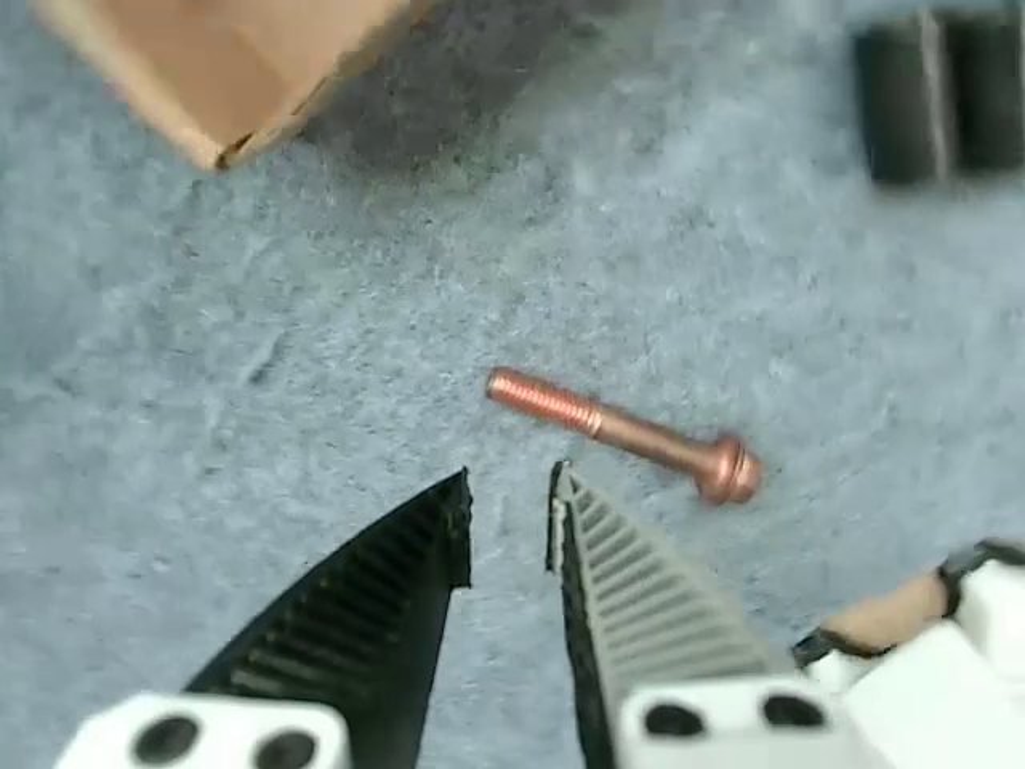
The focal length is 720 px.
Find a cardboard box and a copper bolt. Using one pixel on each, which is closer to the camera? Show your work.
Cardboard box: pixel (226, 76), depth ~ 12.9 cm
Copper bolt: pixel (724, 471), depth ~ 19.3 cm
Compare the depths: 12.9 < 19.3
Answer: cardboard box
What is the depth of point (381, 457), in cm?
19.8
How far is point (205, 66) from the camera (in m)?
0.124
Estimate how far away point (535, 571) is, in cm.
21.9
